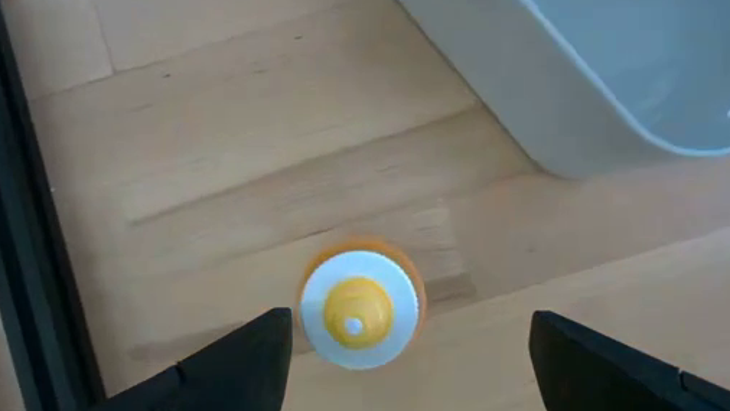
Figure out the three-component gripper-frame offset to the white bin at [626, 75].
Options: 10.1 cm right, then 5.7 cm up, then 11.6 cm forward | 10.1 cm right, then 5.7 cm down, then 11.6 cm forward | 10.1 cm left, then 5.7 cm up, then 11.6 cm forward | 10.1 cm left, then 5.7 cm down, then 11.6 cm forward
Answer:
10.1 cm right, then 5.7 cm up, then 11.6 cm forward
